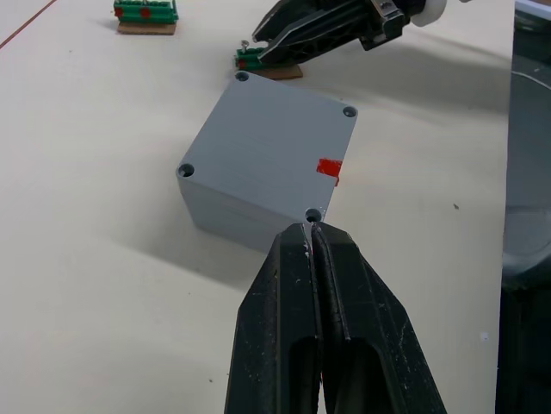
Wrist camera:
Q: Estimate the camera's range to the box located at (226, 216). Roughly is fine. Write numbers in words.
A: seventeen centimetres
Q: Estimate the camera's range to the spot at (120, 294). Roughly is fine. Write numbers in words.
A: eighteen centimetres
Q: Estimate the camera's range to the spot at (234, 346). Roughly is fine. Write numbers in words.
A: six centimetres
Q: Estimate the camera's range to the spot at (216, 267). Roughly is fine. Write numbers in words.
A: nineteen centimetres
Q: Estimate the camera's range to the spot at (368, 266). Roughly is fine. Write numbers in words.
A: seven centimetres
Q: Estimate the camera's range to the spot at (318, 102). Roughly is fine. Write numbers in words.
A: eighteen centimetres
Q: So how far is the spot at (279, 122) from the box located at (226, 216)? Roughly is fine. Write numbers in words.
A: five centimetres
